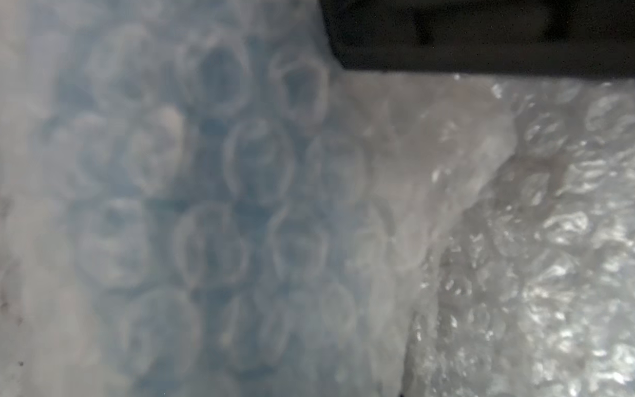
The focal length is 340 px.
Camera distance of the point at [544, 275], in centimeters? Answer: 8.4 cm
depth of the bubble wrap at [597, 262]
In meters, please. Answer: 0.083 m
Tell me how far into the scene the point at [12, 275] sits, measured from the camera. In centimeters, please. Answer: 12.6 cm
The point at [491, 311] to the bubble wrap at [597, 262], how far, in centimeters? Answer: 2.4 cm
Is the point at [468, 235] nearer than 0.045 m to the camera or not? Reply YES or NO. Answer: NO
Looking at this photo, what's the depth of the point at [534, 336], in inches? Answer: 3.4 in
